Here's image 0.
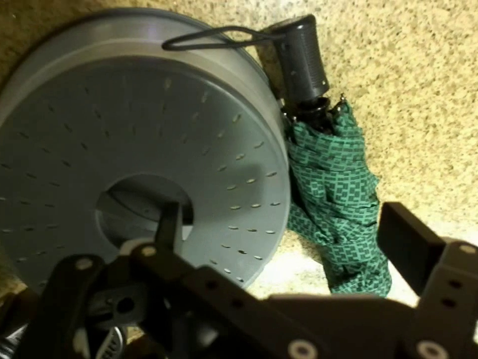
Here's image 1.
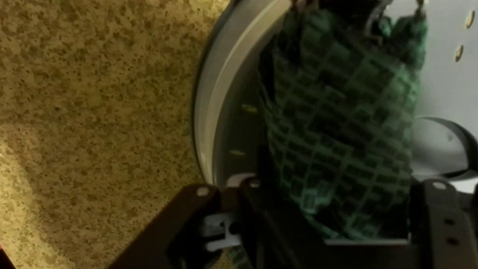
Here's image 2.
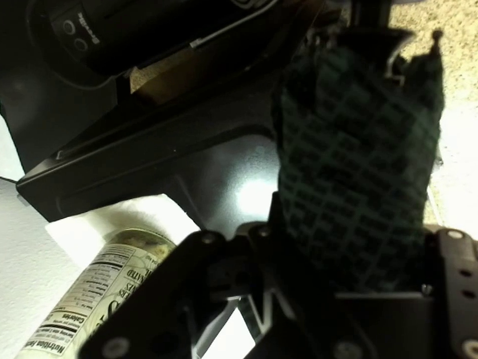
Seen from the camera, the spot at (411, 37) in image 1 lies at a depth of 103 mm.
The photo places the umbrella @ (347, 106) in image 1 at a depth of 108 mm.
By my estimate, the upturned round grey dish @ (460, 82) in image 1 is 153 mm from the camera.
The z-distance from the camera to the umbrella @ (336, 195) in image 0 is 303 mm.
